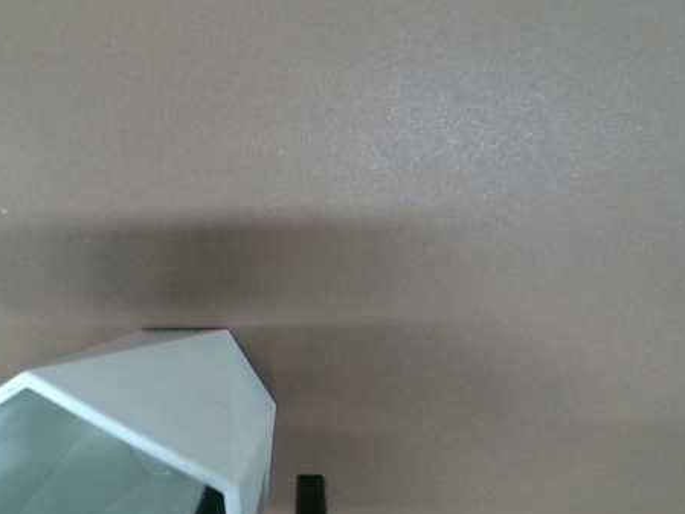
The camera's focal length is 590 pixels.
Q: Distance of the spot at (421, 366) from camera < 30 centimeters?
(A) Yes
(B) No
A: (A) Yes
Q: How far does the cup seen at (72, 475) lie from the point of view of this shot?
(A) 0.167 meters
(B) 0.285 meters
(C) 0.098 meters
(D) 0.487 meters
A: (A) 0.167 meters
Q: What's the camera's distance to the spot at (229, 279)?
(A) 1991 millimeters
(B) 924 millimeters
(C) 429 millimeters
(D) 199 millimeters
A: (D) 199 millimeters
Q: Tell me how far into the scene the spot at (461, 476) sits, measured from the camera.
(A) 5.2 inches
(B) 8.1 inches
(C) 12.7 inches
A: (B) 8.1 inches
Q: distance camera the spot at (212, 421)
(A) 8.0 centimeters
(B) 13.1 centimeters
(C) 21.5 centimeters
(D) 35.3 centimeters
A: (B) 13.1 centimeters
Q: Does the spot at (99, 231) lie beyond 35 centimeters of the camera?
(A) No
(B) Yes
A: (A) No
